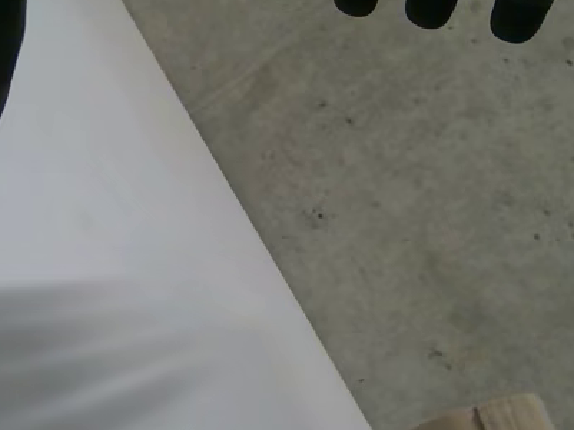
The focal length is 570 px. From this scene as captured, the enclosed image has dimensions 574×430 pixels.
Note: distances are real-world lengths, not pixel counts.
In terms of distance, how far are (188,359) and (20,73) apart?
0.236m

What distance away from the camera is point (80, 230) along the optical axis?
34.9 cm

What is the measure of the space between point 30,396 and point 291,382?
0.996 feet

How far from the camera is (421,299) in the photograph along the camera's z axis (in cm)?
63.8

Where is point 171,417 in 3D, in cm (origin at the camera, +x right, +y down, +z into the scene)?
(-6.7, 11.7, 32.0)

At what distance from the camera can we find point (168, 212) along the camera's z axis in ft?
1.598

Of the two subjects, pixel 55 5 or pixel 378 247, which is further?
pixel 378 247

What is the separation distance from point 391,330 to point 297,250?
0.469 ft

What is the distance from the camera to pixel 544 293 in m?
0.601

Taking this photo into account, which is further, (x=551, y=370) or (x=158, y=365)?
(x=551, y=370)

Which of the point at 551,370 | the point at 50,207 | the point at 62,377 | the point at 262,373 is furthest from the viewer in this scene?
the point at 551,370

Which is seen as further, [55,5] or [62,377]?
[55,5]

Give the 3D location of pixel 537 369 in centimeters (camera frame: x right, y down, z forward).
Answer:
(26.0, 16.1, 59.9)

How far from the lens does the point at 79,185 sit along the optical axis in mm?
380

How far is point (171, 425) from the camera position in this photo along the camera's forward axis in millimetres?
315

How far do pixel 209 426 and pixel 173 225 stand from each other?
0.189 m

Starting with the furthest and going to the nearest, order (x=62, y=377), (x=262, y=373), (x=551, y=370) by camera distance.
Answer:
(x=551, y=370) > (x=262, y=373) > (x=62, y=377)

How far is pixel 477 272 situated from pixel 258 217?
0.261 m

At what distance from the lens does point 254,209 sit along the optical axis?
70.4 cm

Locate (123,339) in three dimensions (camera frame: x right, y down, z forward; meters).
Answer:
(-0.095, 0.072, 0.323)

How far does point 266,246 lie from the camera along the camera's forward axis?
0.696 m

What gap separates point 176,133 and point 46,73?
220 millimetres

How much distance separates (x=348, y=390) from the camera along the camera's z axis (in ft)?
2.134
